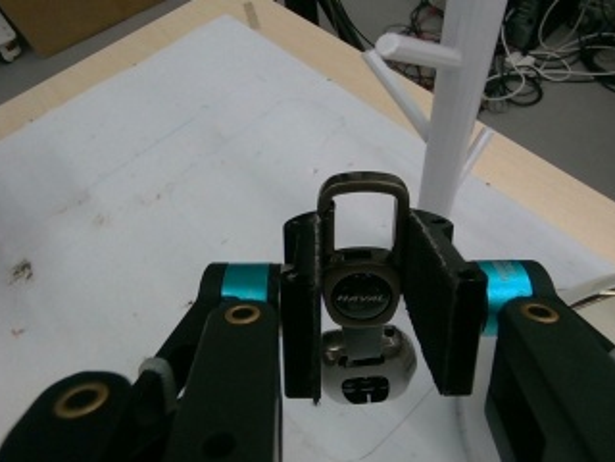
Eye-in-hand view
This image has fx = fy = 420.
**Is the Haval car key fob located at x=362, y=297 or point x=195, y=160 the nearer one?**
the Haval car key fob located at x=362, y=297

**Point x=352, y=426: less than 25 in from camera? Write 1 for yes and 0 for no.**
1

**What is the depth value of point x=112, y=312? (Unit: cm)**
33 cm

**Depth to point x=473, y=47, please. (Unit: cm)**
15 cm

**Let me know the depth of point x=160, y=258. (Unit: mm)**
350 mm

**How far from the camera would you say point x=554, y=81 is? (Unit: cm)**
129 cm

